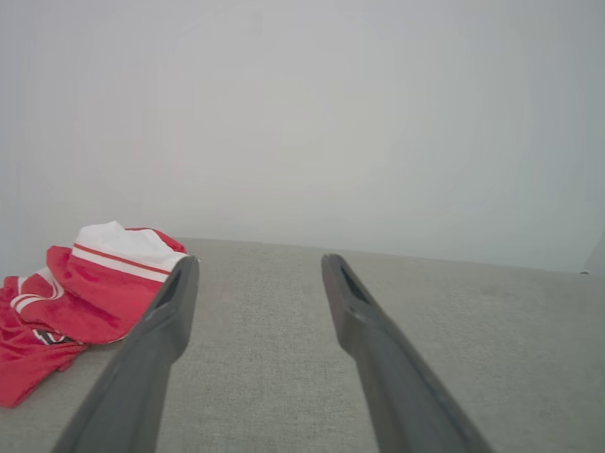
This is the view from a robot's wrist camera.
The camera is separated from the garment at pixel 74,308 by 252 mm.
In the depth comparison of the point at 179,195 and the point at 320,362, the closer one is the point at 320,362.
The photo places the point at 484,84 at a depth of 565 mm.
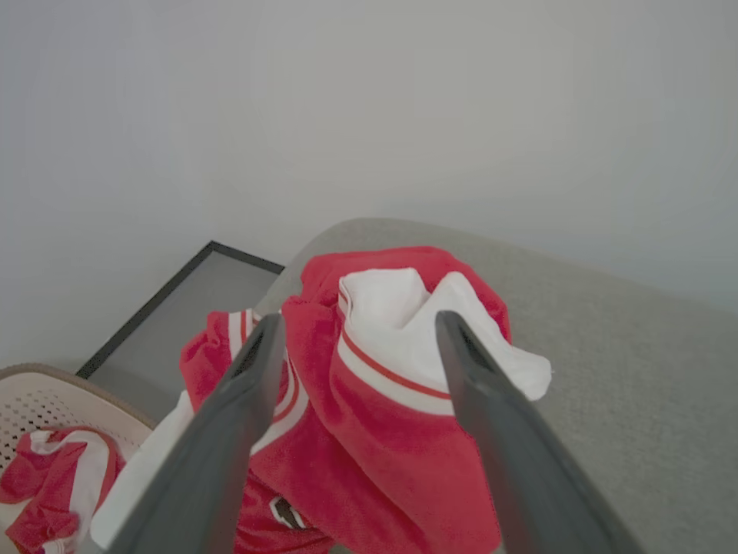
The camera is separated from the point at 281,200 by 590 mm.
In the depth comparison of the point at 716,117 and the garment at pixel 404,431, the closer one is the garment at pixel 404,431.
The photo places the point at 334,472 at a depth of 177 mm.
